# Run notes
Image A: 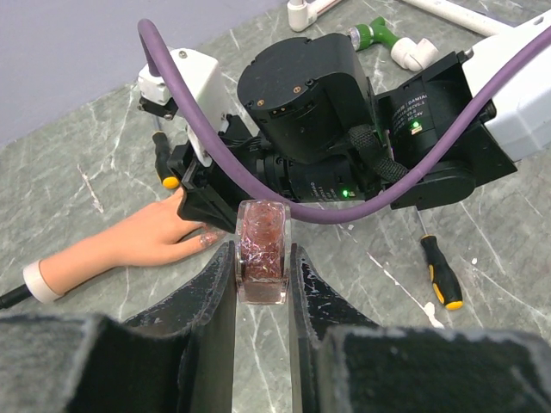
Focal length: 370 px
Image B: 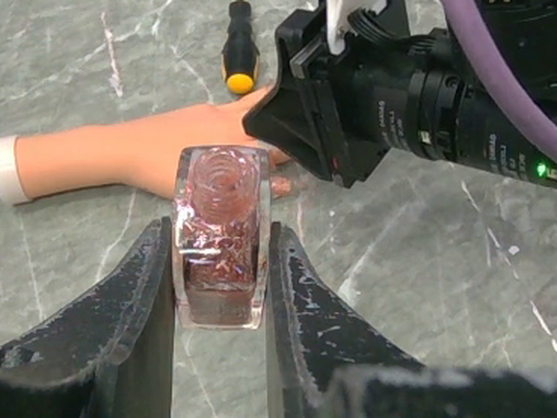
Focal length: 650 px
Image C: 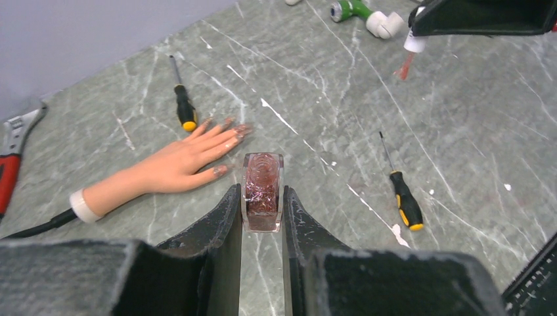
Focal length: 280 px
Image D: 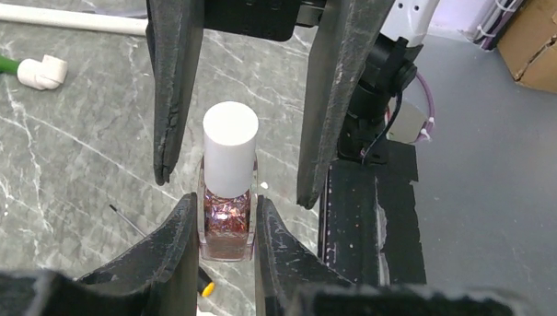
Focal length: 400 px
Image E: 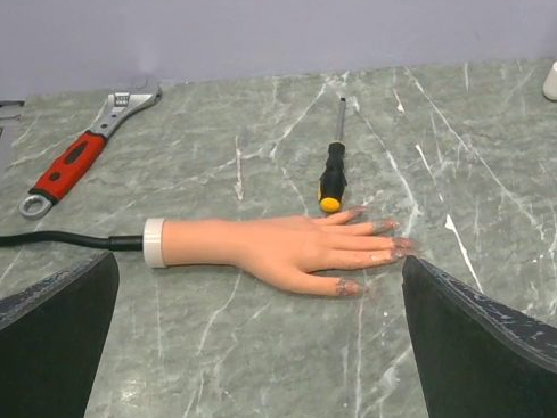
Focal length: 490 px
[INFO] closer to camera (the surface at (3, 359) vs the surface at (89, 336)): The surface at (3, 359)
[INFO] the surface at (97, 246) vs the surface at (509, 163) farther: The surface at (509, 163)
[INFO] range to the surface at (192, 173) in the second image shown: 0.146 m
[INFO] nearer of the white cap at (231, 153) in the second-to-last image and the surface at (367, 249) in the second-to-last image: The white cap at (231, 153) in the second-to-last image
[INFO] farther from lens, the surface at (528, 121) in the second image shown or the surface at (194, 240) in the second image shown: The surface at (528, 121) in the second image shown
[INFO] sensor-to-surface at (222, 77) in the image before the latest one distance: 0.626 m
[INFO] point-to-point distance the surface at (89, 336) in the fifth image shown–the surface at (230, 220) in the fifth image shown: 0.413 m
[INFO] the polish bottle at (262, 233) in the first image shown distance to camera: 0.135 m
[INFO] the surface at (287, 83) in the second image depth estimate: 0.342 m
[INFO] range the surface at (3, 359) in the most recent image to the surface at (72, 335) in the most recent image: 0.029 m
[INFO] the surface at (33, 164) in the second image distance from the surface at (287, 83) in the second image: 0.207 m
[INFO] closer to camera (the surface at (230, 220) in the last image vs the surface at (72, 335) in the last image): The surface at (72, 335) in the last image
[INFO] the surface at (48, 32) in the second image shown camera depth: 0.569 m
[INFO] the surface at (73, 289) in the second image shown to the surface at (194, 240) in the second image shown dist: 0.332 m
